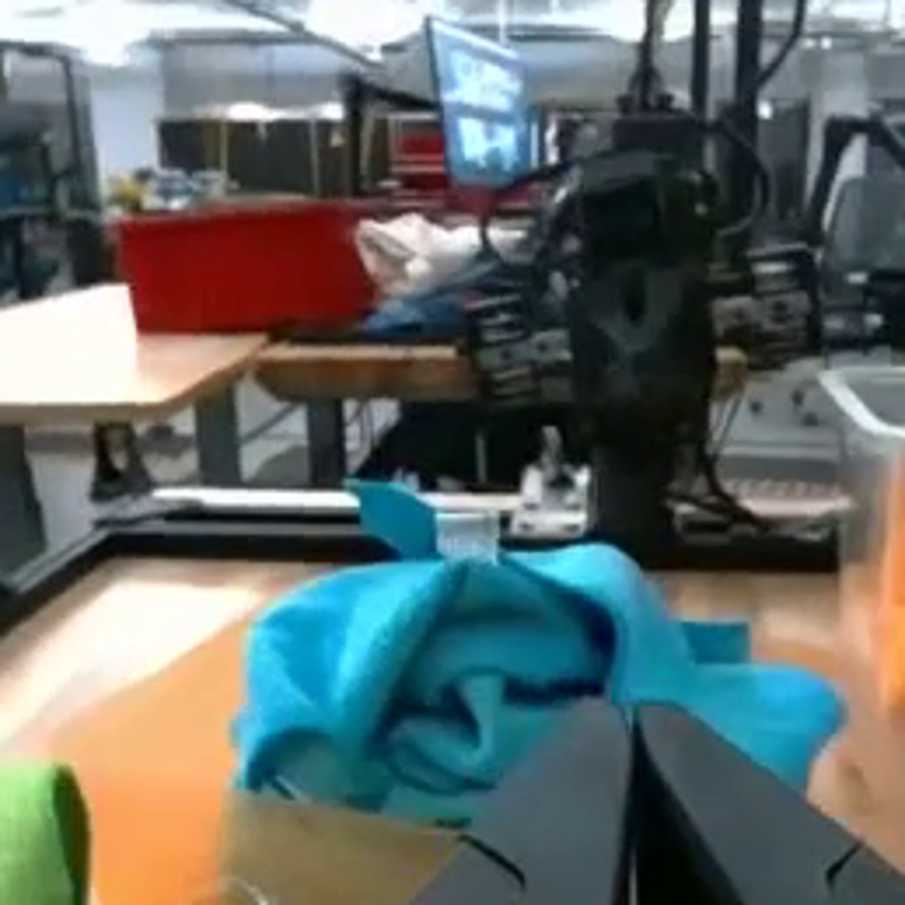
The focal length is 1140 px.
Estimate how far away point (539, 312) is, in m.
0.601
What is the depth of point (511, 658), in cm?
35.8
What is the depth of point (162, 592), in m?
0.724
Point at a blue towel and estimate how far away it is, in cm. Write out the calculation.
Location: (424, 658)
Edges: (255, 625), (832, 730)
Span in pixels = √((832 - 255)² + (730 - 625)²) = 586 px
Real span ≈ 19.4 cm
Distance from the camera = focal length × real span / span in pixels = 1140 × 19.4 / 586 = 37.7 cm
